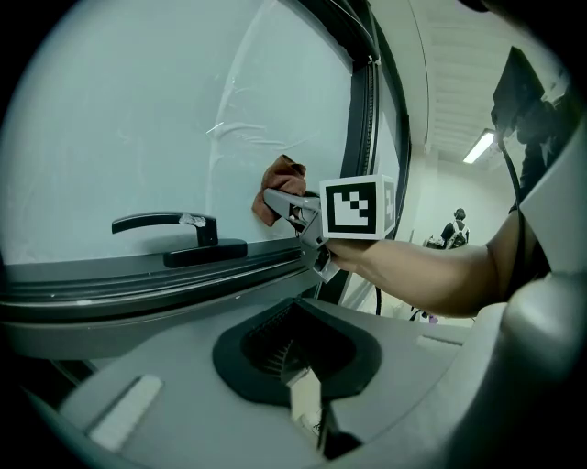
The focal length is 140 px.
Could you tell me how far apart the point at (392, 187) and the point at (213, 134) really are, in mm? A rough figure will do.
=> about 253 millimeters
Length of the straight line joining the point at (271, 267) and the point at (315, 181), in mm? A rough figure will do.
=> about 258 millimeters
Report the depth value at the point at (186, 253). Use mm. A rough figure will do.
=> about 145 millimeters
Is the distance from the camera to the point at (271, 267) greater than the distance to the point at (322, 114)?
=> no
How far back from the lens is the point at (392, 187), in mm? A rough figure will do.
=> about 135 millimeters
Give me the direct distance from the point at (169, 175) to the point at (186, 253). Use mm. A rough figure will do.
=> about 109 millimeters
distance from camera to the point at (315, 181), in mm? A rough figure will do.
=> about 359 millimeters
Is the separation between the point at (169, 175) and the camera under 110 millimeters?
=> no
